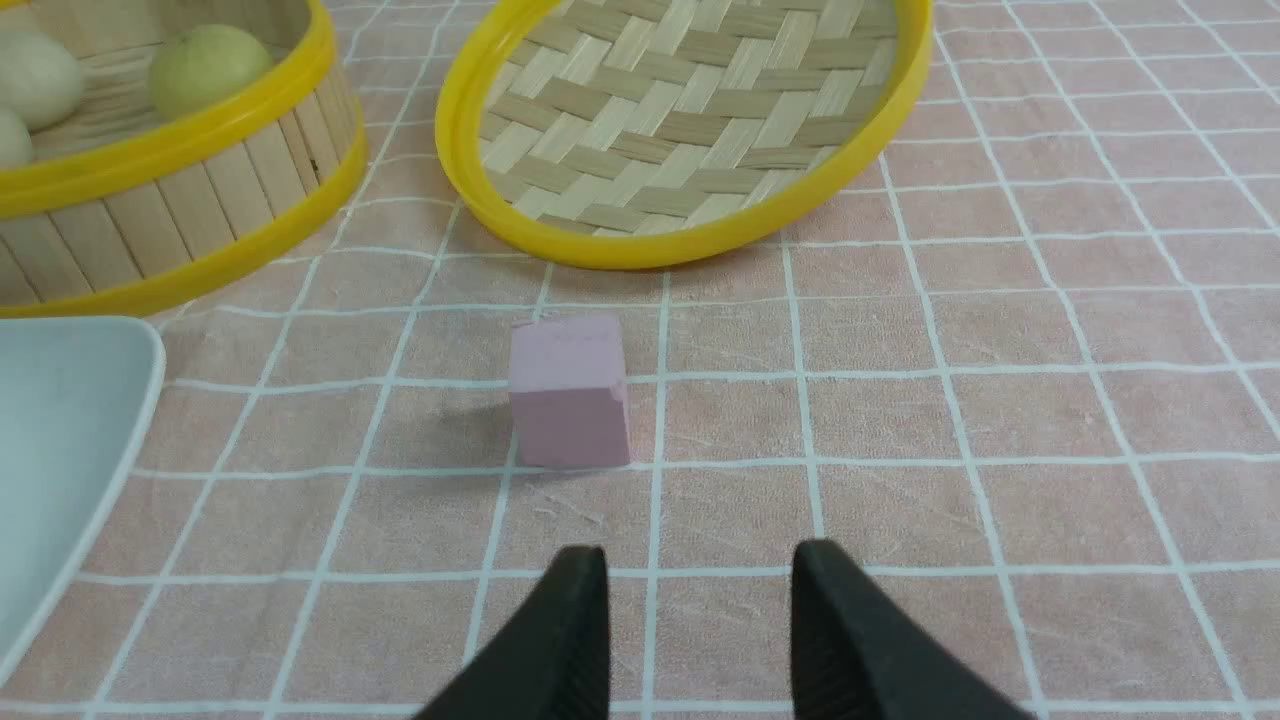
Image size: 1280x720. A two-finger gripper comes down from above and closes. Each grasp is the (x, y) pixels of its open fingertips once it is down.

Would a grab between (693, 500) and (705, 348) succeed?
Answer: No

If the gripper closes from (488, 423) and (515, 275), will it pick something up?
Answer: No

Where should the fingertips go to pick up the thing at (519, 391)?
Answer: [[492, 421], [663, 408]]

